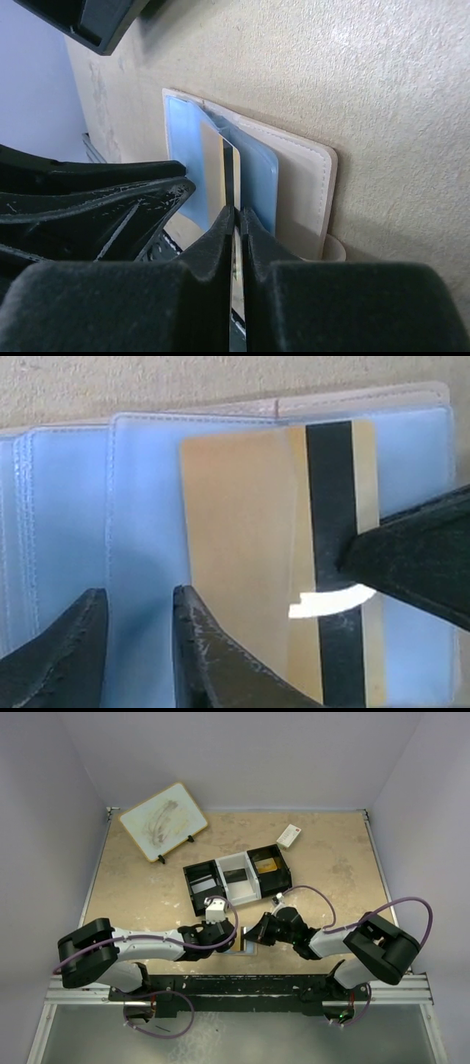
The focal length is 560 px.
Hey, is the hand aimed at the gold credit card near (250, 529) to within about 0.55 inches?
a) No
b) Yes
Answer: a
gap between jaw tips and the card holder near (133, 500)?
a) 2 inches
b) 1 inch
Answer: b
